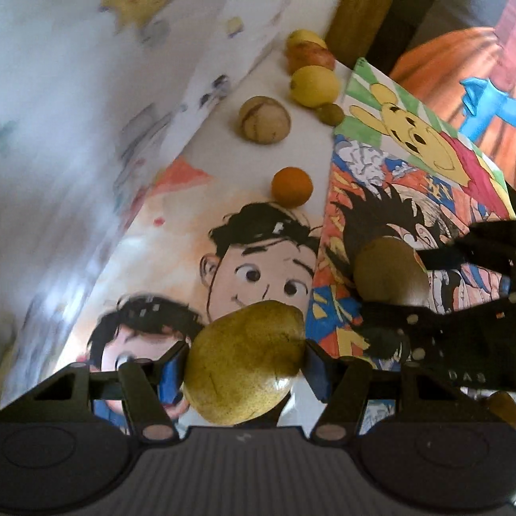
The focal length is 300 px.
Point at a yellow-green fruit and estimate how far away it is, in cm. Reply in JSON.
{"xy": [243, 364], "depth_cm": 11.8}
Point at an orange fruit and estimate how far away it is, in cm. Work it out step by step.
Position in the image: (291, 185)
Edge pixels: (279, 171), (303, 203)
Size in the image = sqrt((303 - 279)^2 + (203 - 171)^2) = 40 px
Physical size: about 3.1 cm
Distance = focal length * physical size / size in the image = 300 * 3.1 / 40 = 23.2 cm
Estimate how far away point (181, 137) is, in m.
0.167
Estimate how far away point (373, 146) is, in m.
0.281
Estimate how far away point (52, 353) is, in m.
0.101
